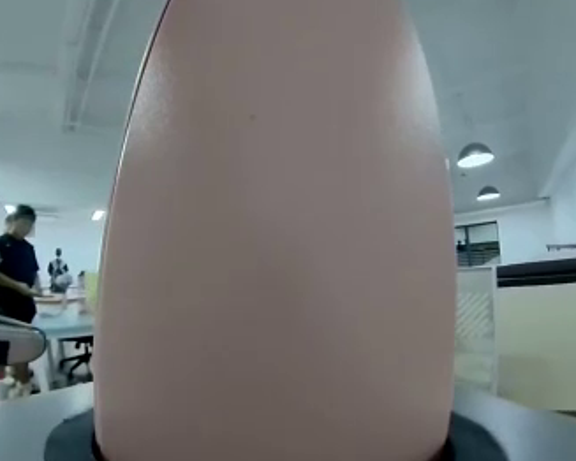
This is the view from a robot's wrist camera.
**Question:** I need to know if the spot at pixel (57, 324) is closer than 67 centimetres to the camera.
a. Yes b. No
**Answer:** b.

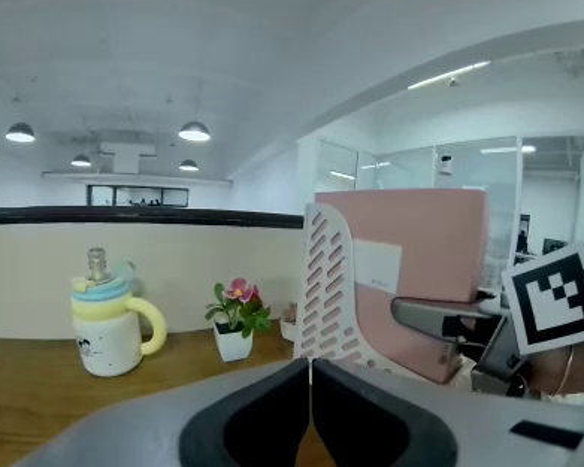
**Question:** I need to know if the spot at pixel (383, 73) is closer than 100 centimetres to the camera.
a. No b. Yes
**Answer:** a.

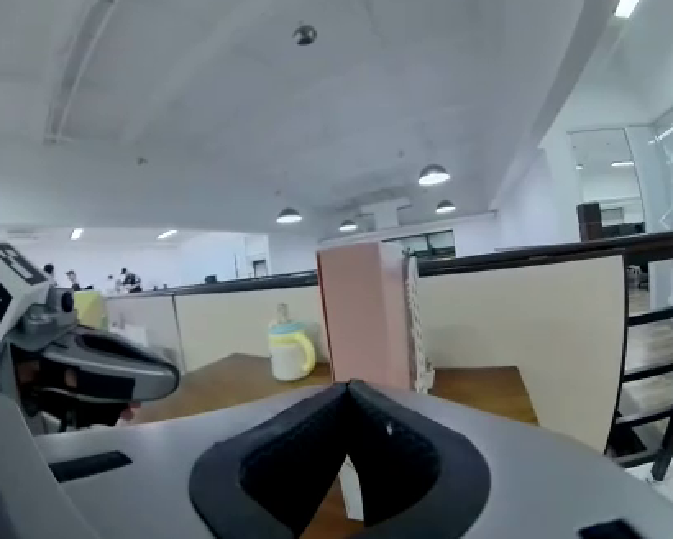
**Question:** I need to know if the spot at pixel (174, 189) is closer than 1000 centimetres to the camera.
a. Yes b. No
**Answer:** a.

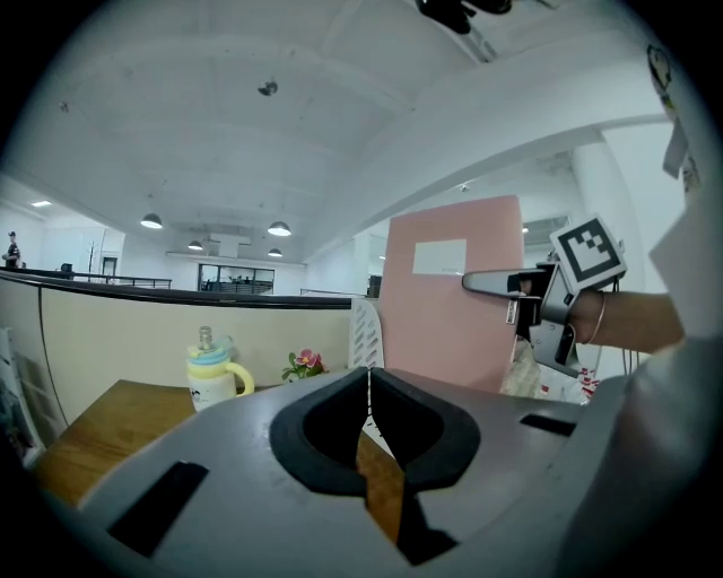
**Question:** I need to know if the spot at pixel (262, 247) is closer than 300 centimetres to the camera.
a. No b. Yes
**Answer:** a.

